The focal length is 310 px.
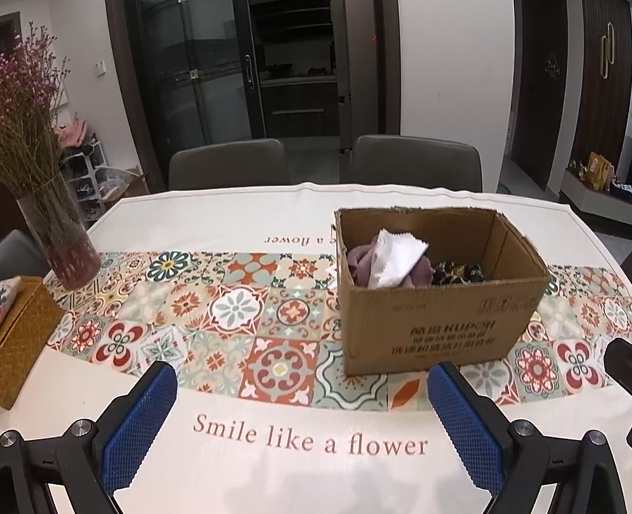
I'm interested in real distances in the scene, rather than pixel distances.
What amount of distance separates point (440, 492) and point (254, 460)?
21.0cm

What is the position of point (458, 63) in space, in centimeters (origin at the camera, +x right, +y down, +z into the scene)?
(69.1, -94.0, 114.2)

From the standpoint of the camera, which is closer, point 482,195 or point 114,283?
point 114,283

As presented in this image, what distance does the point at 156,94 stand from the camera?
1511 mm

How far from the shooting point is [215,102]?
1552 mm

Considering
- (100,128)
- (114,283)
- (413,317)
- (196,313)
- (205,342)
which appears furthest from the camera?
(100,128)

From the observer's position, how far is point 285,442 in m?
0.297

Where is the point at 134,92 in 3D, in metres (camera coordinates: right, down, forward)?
(-1.093, -1.039, 1.432)

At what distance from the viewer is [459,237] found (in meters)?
0.401

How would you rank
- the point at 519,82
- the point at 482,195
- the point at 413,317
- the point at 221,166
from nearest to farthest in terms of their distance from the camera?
the point at 413,317, the point at 482,195, the point at 221,166, the point at 519,82

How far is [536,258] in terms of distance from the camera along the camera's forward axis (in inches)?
11.54

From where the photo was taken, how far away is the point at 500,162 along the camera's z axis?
4.637 feet

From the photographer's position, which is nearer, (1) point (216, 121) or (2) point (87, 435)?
(2) point (87, 435)

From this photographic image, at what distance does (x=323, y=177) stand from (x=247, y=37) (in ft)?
4.689

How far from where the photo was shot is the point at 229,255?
581 mm

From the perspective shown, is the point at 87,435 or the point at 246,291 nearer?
the point at 87,435

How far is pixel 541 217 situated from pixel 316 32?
3467mm

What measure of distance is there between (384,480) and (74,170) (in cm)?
226.9

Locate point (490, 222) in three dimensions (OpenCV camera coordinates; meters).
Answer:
(0.250, -0.052, 0.385)

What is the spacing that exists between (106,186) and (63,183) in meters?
1.442

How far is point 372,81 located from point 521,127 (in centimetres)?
258.2

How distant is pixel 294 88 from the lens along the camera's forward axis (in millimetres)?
3134

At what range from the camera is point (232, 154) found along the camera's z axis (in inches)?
32.30
